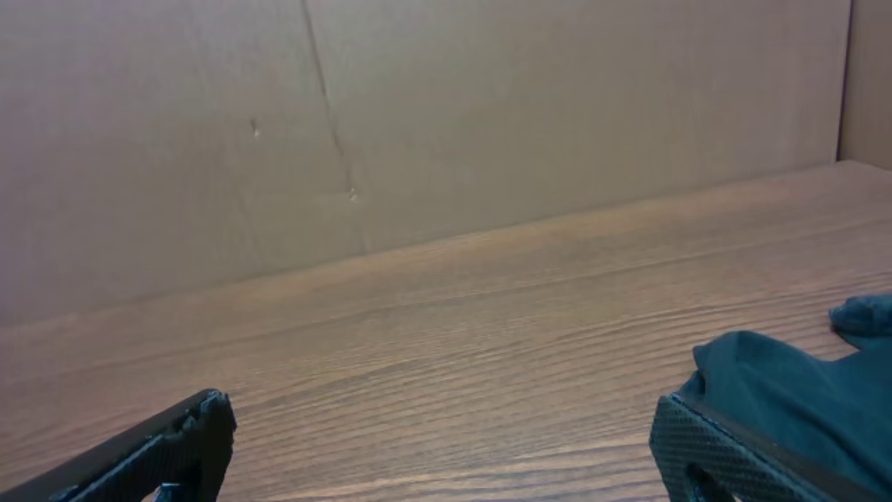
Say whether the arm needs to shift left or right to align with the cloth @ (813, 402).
right
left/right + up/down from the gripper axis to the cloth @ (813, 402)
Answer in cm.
21 to the right; 12 down
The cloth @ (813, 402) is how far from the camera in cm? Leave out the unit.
26
